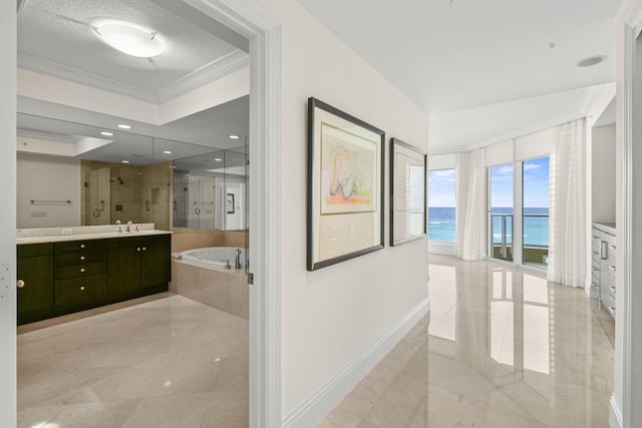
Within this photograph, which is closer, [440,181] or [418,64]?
[418,64]

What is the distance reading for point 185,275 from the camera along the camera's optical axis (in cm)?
445

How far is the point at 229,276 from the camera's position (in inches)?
149

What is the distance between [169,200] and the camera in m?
4.96

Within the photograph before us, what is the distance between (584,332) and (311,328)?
2.97m

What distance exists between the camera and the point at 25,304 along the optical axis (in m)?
3.36

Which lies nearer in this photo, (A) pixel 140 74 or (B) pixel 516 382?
(B) pixel 516 382

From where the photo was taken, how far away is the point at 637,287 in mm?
1536

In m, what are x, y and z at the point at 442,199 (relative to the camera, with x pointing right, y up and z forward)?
(3.54, 0.41, 9.06)

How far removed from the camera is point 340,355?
6.87ft

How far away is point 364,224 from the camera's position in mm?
2322

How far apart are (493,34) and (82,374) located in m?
3.78

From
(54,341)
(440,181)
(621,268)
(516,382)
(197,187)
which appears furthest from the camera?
(440,181)

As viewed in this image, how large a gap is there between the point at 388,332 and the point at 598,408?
1.39 meters

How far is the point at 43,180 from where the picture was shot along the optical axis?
3793 mm

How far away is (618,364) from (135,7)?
3729 mm

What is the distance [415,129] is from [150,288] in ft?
13.7

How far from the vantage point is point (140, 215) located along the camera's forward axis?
4773 mm

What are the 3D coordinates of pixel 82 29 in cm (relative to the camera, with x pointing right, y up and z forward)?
(-183, 142, 240)

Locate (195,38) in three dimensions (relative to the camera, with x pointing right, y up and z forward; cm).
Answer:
(-102, 142, 253)

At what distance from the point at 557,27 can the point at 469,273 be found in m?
4.62

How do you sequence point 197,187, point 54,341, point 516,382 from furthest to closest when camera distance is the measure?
point 197,187 → point 54,341 → point 516,382

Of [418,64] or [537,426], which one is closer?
[537,426]
